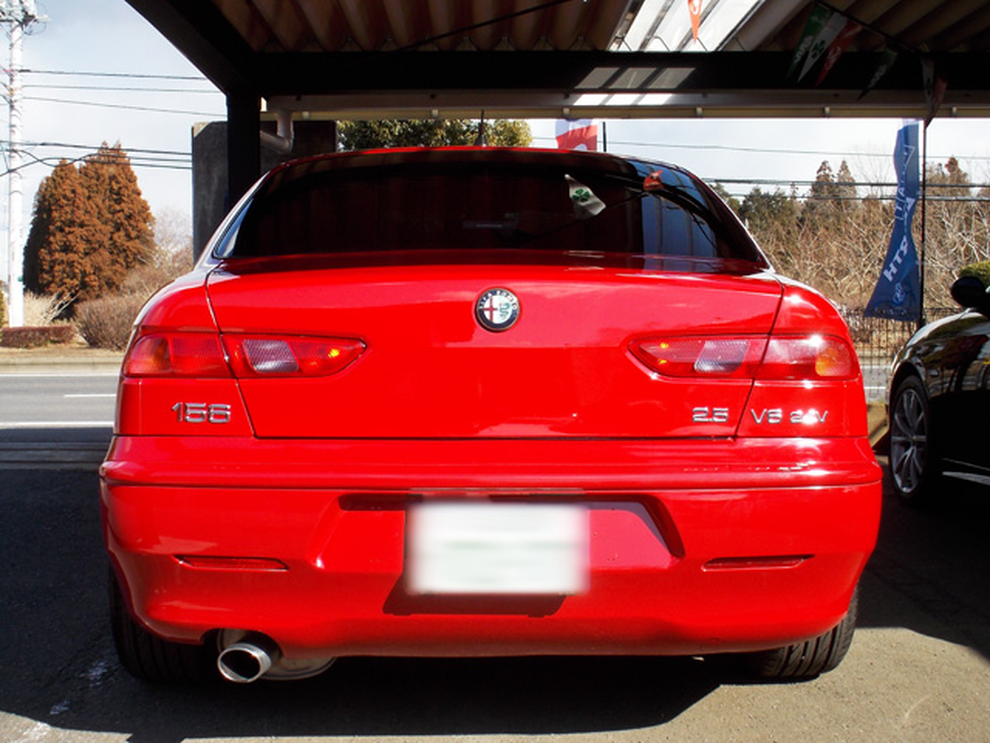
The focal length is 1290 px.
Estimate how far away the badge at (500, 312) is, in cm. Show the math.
Opposite edges: (474, 309), (520, 309)
Actual span ≈ 8.7 cm
Span in pixels = 520 − 474 = 46 px
Depth = focal length × actual span ÷ span in pixels = 1290 × 8.7 ÷ 46 = 244.0 cm
